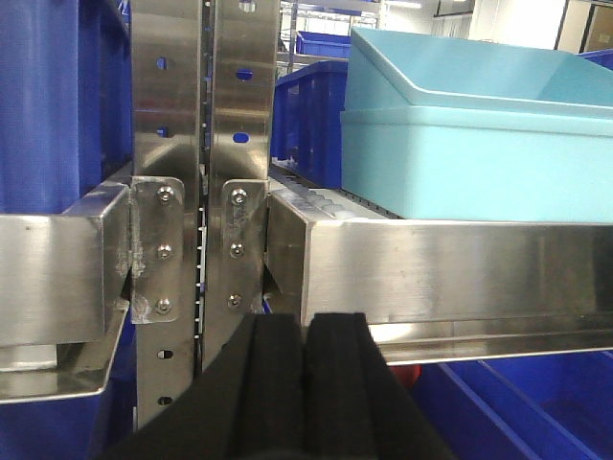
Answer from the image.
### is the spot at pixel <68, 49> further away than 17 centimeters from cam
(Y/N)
Y.

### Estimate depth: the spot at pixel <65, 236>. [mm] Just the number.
253

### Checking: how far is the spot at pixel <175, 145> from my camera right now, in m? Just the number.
0.375

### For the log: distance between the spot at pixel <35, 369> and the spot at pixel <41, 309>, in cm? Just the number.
5.5

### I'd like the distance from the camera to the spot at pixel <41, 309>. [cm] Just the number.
25.6

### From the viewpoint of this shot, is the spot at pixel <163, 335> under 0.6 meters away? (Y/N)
Y.

